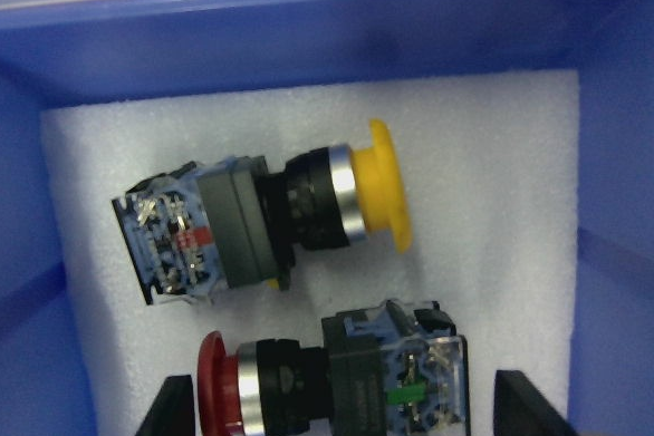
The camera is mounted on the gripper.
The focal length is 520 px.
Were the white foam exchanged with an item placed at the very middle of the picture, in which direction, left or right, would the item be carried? right
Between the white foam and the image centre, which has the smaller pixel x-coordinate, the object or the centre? the centre
